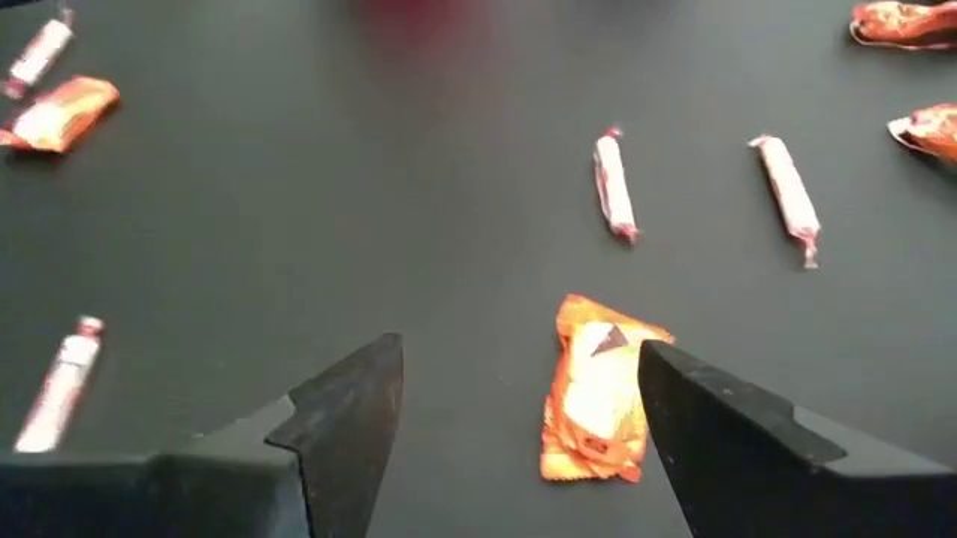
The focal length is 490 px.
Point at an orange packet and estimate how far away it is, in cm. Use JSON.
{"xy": [595, 425], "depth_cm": 19.5}
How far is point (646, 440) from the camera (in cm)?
21.1
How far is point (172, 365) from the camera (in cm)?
25.3
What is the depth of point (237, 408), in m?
0.237
